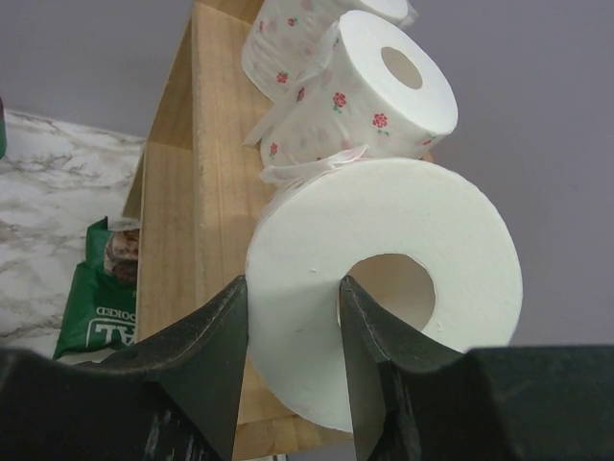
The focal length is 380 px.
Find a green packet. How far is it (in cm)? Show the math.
Pixel: (99, 321)
Endpoints: (92, 351), (122, 231)
Apparent span = √((122 − 92)² + (351 − 231)²) = 124 px
True span ≈ 17.9 cm
Distance from the camera = focal length × true span ÷ apparent span = 380 × 17.9 ÷ 124 = 54.9 cm
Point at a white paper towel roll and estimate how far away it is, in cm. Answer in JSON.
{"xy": [408, 206], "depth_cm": 13.0}
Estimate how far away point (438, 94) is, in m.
0.27
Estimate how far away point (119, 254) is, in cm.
57.1
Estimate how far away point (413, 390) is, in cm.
4.8
